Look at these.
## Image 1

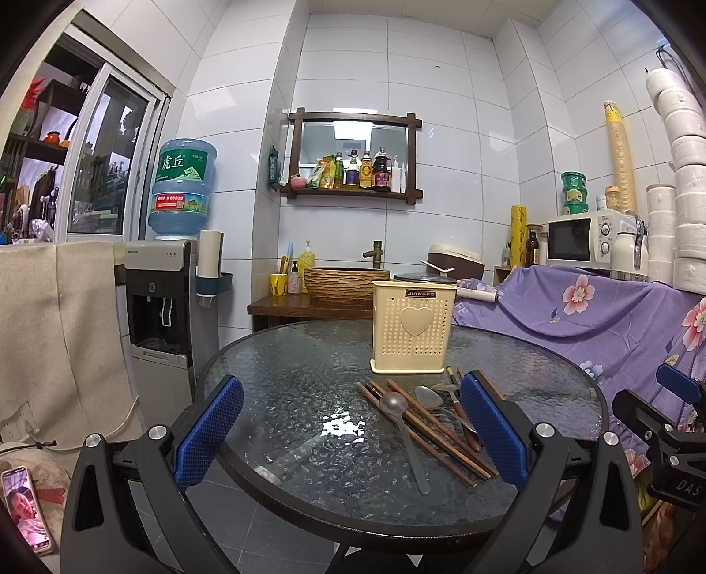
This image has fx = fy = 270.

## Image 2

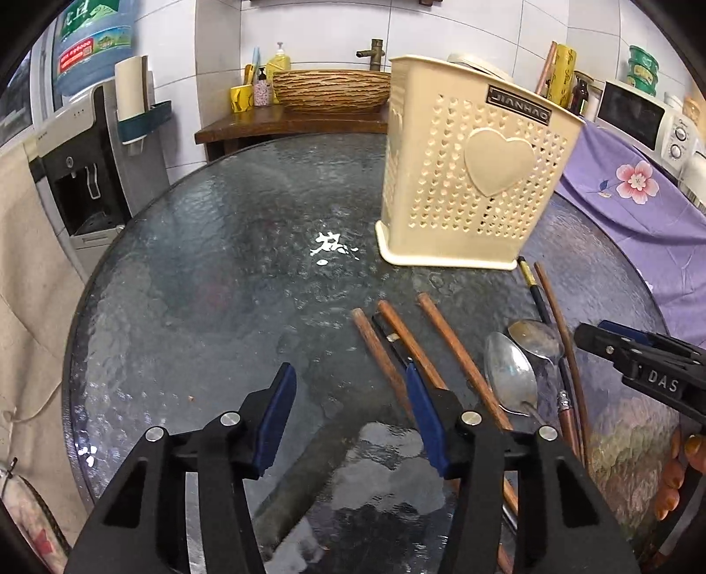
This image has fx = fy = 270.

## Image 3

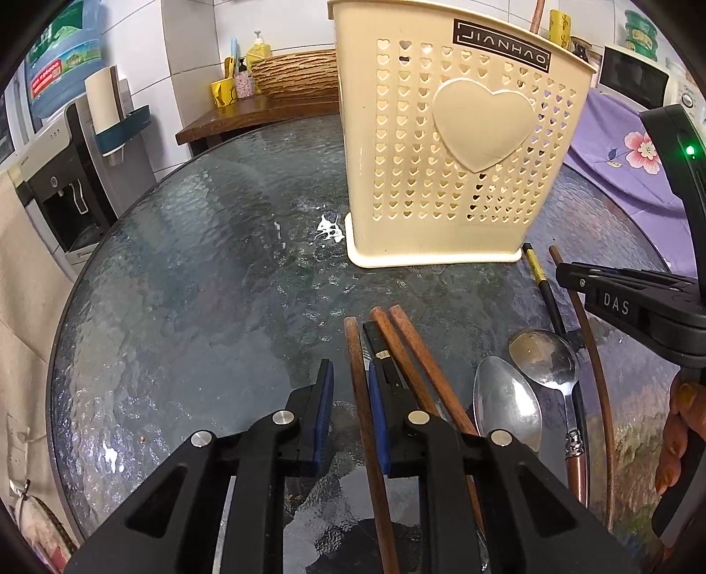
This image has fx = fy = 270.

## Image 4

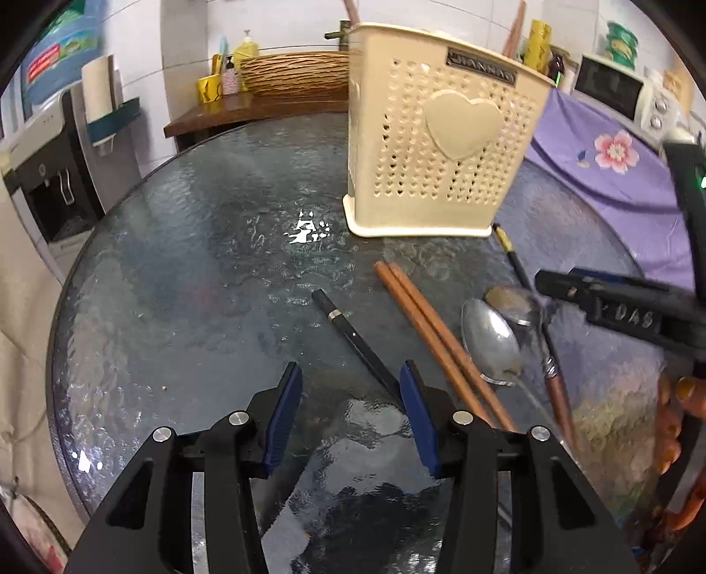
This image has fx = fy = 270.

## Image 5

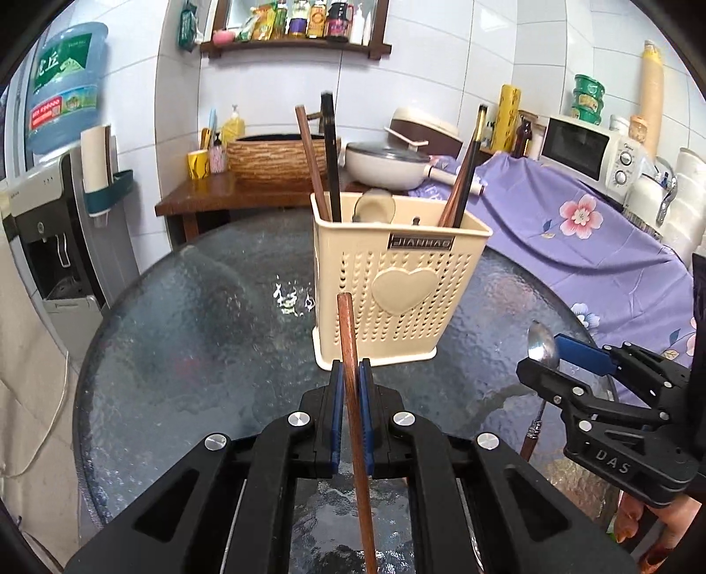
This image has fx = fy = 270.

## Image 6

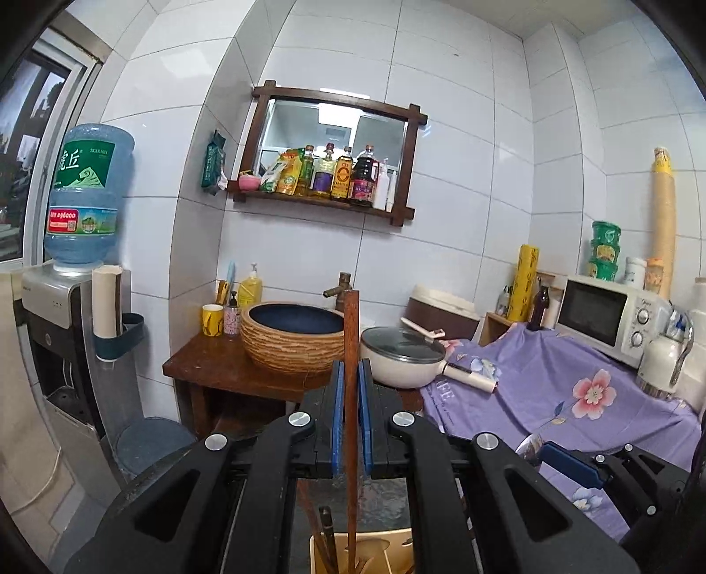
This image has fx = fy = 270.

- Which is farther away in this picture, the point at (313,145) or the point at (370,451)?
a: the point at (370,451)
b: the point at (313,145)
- b
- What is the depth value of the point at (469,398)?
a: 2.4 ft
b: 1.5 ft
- a
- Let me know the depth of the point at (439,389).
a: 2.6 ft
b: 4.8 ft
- a
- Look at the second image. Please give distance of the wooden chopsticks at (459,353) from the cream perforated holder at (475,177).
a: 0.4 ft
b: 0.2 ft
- a
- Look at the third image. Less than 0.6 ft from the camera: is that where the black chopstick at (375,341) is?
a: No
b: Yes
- b
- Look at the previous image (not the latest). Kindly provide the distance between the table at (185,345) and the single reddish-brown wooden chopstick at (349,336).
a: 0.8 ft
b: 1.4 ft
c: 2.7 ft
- a
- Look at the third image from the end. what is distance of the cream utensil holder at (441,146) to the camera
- 0.5 ft.
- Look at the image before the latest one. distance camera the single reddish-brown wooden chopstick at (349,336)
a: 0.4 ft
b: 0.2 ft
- a
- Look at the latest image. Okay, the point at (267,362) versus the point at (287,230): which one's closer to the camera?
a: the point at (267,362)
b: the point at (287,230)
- a
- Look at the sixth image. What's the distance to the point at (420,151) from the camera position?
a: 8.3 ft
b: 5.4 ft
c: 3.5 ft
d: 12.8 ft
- c
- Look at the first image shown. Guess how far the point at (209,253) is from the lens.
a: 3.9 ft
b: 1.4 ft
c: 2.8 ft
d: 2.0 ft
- c
